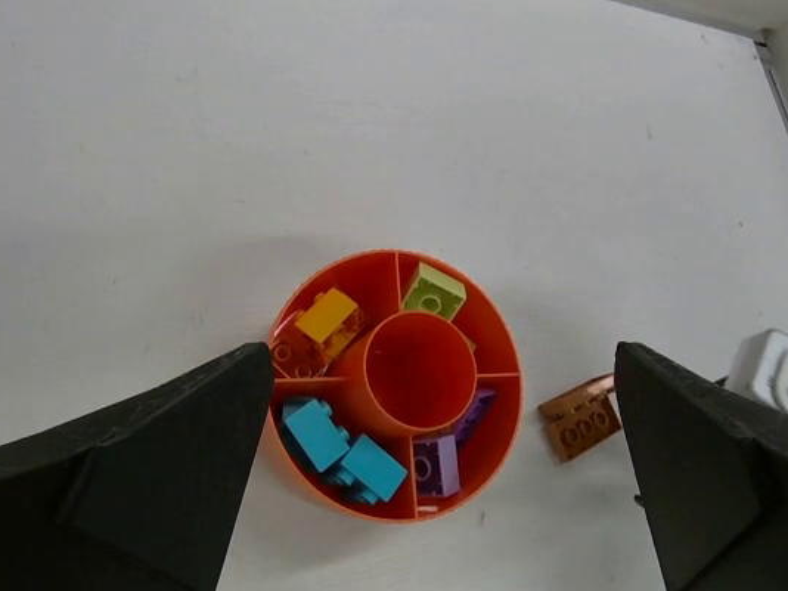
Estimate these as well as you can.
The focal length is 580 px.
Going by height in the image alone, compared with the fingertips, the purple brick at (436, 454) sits lower.
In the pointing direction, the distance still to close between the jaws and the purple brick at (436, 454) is 5.0 cm.
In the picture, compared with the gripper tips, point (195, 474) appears lower.
